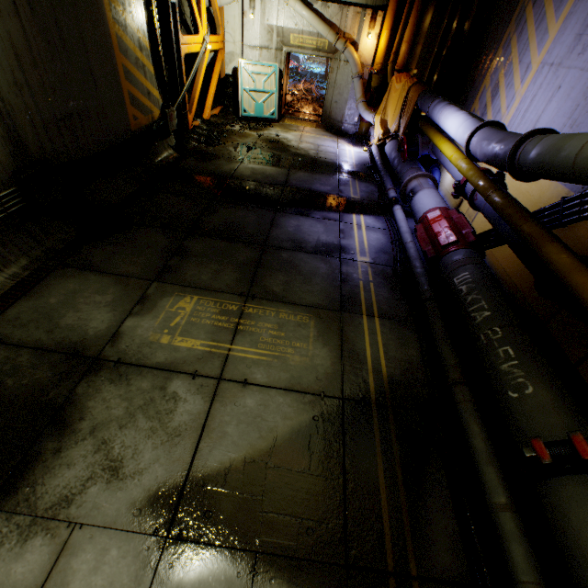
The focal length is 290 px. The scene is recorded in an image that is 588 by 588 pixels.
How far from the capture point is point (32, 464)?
267 cm

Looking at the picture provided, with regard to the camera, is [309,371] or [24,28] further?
[24,28]

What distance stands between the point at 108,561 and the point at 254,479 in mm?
1216

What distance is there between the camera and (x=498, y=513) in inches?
103

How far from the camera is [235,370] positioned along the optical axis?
3.64 metres

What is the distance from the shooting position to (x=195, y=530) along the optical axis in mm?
2475

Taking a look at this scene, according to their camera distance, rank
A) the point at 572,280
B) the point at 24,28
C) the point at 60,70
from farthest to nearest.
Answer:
1. the point at 60,70
2. the point at 24,28
3. the point at 572,280

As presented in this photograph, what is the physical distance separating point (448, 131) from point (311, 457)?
656 centimetres

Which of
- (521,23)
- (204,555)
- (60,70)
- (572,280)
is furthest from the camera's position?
(521,23)

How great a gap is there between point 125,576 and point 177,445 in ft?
3.14

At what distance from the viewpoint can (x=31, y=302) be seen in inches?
158

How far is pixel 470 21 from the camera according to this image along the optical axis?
8.48 meters

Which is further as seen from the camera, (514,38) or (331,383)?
(514,38)

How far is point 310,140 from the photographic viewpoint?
462 inches

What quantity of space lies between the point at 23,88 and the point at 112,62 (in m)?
2.39

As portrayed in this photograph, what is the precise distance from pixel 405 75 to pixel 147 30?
8.44 meters

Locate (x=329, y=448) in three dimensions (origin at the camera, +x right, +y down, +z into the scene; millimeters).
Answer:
(373, 1631, 3098)

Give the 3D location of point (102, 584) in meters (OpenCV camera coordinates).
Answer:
(-1.42, 2.16, 2.18)

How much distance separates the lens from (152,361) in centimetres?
359

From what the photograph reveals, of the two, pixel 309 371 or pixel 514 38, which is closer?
pixel 309 371

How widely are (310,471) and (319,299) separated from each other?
2.55 metres

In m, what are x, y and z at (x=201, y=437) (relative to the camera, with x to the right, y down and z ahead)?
(-0.95, 1.48, 3.02)

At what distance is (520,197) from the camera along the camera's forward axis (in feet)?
17.5
